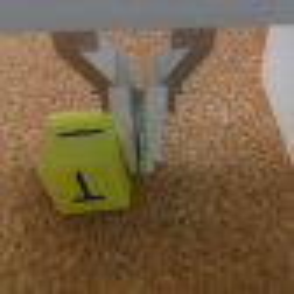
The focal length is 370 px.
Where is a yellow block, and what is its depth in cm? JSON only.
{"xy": [78, 162], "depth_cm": 14.7}
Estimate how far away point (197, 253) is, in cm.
16.3
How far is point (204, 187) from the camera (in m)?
0.189
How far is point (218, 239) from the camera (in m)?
0.168
